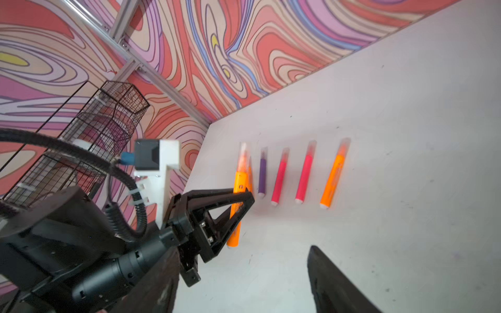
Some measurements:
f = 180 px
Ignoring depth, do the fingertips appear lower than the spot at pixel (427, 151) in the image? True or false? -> True.
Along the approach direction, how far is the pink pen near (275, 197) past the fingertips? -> 23.3 cm.
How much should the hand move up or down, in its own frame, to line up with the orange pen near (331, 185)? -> 9.4 cm down.
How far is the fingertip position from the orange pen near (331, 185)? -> 26.8 cm.
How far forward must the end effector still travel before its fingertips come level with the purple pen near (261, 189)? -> 27.0 cm.
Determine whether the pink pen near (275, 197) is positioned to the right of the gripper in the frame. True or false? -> True.
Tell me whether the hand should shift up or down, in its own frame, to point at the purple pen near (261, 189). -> Down.
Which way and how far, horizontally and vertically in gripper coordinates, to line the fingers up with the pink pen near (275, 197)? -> 7.8 cm right / 15.3 cm down.
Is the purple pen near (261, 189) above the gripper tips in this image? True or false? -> True.
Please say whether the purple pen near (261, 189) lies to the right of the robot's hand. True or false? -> True.
